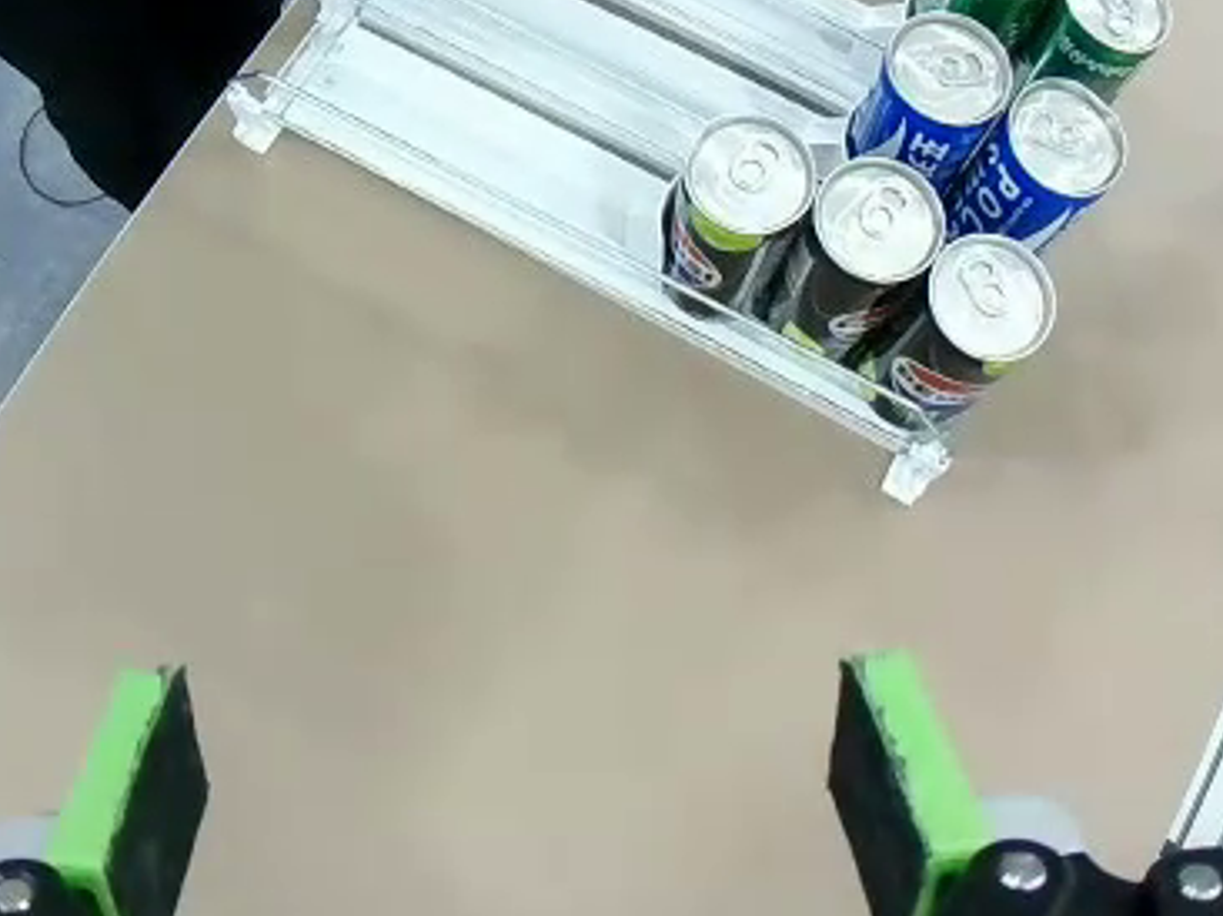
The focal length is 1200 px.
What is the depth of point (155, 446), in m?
0.547
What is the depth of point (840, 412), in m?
0.534
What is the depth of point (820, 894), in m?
0.476
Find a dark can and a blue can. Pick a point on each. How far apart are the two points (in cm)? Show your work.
Dark can: at (873, 232), depth ≈ 44.1 cm
Blue can: at (940, 91), depth ≈ 44.3 cm
Gap in the image plane ≈ 6.3 cm
Depth gap = 44.3 - 44.1 = 0.2 cm
Straight-line distance = √(gap in the image plane² + depth gap²) = √(6.3² + 0.2²) = 6.3 cm
